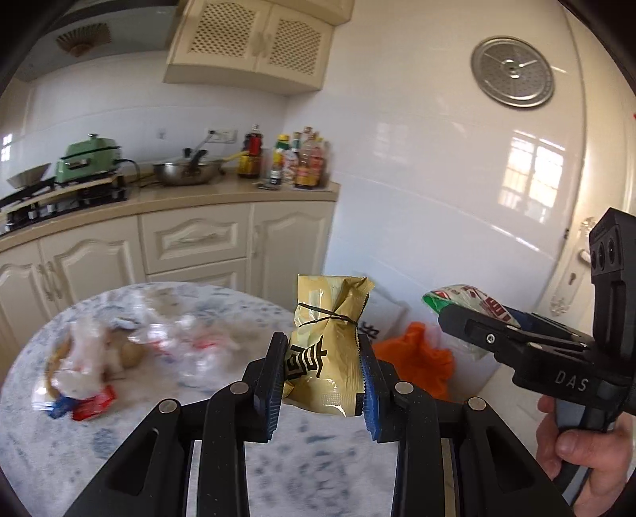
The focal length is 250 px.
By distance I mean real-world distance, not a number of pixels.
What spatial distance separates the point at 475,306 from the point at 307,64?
1.27m

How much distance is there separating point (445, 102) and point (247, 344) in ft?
2.92

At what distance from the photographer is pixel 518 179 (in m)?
0.50

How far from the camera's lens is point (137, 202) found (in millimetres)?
580

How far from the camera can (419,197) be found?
2.531ft

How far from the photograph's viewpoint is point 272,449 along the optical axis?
195mm

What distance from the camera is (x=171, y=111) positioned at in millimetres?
860

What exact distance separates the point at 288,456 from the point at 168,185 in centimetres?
98.5

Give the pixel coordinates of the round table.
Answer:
(79,457)

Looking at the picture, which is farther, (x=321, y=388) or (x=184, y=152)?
(x=184, y=152)

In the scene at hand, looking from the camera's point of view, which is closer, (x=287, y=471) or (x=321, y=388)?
(x=321, y=388)

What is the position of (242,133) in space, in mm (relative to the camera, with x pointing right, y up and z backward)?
(-418, 790, -1152)

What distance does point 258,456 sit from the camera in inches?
7.29

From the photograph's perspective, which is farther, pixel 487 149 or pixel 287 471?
pixel 487 149

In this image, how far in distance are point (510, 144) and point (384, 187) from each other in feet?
1.65

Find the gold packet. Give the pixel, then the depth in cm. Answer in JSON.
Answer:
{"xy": [326, 350], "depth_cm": 10.0}

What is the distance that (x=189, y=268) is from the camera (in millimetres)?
788

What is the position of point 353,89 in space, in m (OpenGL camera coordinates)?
(0.154, 0.825, -0.853)

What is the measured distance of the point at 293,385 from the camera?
0.10m
